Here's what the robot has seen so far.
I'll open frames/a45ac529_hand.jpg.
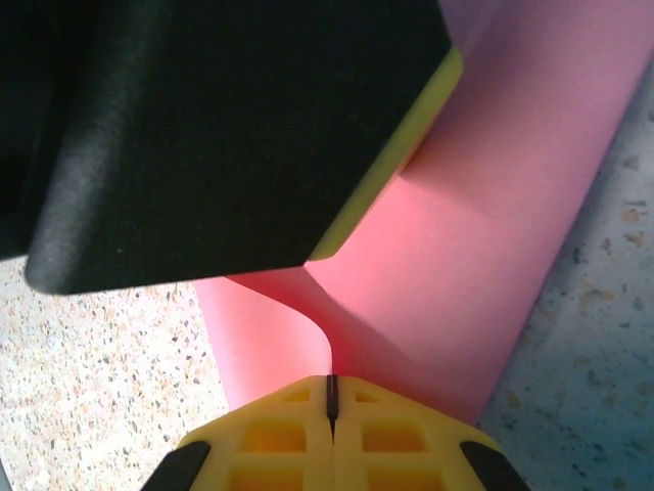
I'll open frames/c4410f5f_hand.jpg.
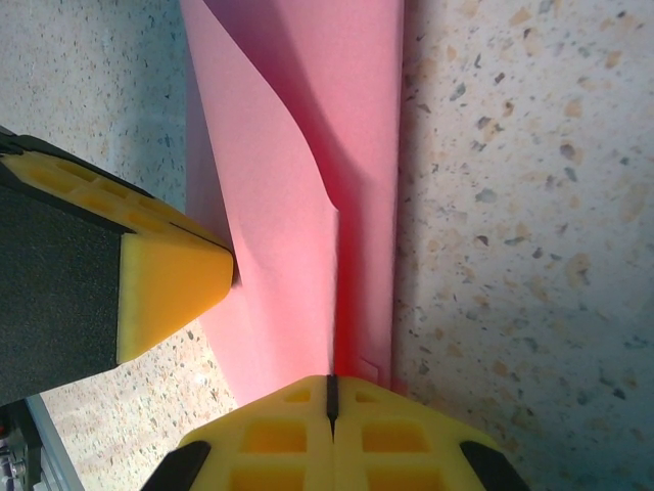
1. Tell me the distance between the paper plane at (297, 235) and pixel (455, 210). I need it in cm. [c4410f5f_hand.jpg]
About 4.2 cm.
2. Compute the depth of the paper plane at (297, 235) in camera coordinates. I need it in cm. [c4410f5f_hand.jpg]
About 10.4 cm.
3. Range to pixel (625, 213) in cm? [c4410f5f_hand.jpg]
About 6.1 cm.
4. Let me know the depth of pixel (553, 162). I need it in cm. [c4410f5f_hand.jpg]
About 6.7 cm.
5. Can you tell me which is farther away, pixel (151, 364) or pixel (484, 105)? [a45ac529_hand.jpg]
Pixel (151, 364).
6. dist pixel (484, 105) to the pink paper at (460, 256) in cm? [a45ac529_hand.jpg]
About 3.1 cm.
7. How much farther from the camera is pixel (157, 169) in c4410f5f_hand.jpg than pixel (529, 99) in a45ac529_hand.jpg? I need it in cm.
8.3 cm.
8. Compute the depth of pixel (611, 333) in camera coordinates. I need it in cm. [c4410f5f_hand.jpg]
About 6.3 cm.
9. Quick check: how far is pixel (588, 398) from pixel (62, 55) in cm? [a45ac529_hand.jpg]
About 9.4 cm.
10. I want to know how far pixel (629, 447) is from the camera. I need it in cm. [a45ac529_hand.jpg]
About 7.1 cm.
